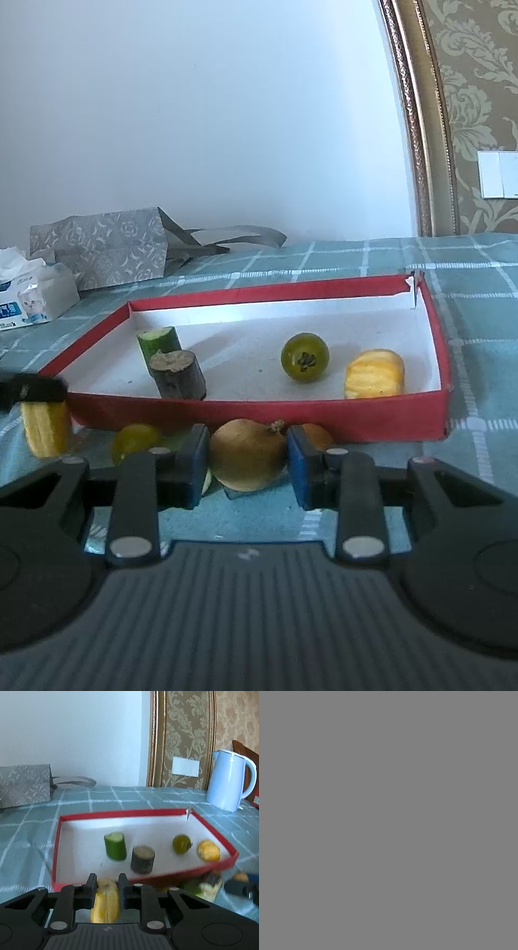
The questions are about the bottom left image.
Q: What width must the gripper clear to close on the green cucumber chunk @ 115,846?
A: That'd be about 32 mm.
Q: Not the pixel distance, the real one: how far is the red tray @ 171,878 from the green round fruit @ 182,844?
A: About 94 mm, straight-line.
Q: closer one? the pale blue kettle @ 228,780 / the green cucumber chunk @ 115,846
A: The green cucumber chunk is in front.
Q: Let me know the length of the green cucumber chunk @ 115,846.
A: It measures roughly 47 mm.
